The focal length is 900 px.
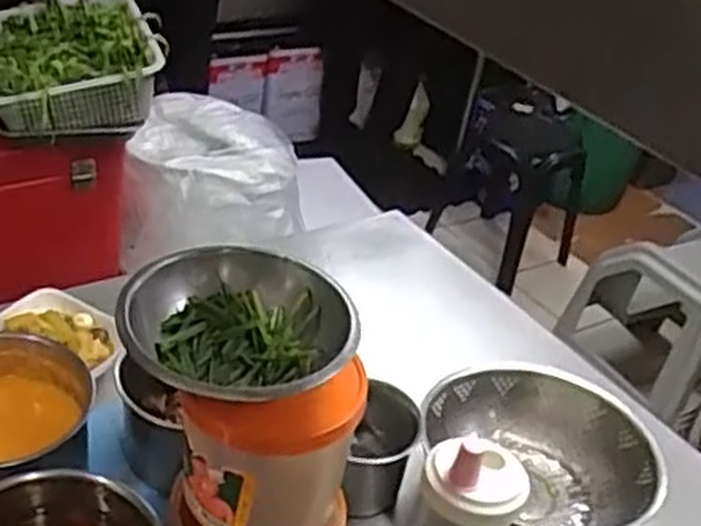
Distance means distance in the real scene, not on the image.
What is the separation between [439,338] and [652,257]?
104.3 centimetres

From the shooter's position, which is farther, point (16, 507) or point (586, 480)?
point (586, 480)

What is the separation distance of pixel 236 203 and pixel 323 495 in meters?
1.36

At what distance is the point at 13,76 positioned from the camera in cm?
167.0

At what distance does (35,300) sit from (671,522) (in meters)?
0.72

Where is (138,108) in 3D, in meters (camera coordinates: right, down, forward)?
(-0.403, -0.292, 1.680)

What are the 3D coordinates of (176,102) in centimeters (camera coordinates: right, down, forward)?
(-42.2, -38.7, 215.2)

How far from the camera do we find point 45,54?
173.8cm

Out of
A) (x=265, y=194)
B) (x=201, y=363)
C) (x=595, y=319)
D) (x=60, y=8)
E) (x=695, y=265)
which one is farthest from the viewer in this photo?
(x=595, y=319)

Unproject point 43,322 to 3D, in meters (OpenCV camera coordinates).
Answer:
(-0.352, 0.067, 0.990)

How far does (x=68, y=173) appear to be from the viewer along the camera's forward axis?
5.685 ft

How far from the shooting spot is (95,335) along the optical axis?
0.98 m

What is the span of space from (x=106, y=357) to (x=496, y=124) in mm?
2146

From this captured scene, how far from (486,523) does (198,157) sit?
4.815 feet

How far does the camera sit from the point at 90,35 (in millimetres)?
1780

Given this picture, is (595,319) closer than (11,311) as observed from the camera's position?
No

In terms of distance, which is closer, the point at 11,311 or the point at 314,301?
the point at 314,301

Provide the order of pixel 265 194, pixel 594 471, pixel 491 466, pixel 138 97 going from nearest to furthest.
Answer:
pixel 491 466 → pixel 594 471 → pixel 138 97 → pixel 265 194

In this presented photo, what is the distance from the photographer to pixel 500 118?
289.1 centimetres

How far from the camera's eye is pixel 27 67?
1.73 metres

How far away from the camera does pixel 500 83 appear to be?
290.9 centimetres

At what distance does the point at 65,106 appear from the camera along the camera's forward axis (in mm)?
1644

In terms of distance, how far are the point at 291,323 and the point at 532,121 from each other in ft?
7.51
